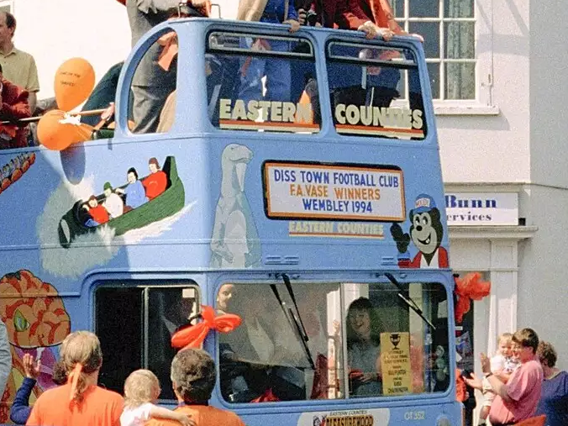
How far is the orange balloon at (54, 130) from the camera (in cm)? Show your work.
Opposite edges: (56, 109), (56, 151)
Real size ~ 28.8 cm
Apparent size = 151 - 109 = 42 px
Focal length ~ 1850 px
Depth = focal length * real size / apparent size = 1850 * 28.8 / 42 = 1268.6 cm
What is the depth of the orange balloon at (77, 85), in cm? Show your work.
Opposite edges: (71, 58), (71, 111)
Real size ~ 37.7 cm
Apparent size = 111 - 58 = 53 px
Depth = focal length * real size / apparent size = 1850 * 37.7 / 53 = 1315.9 cm
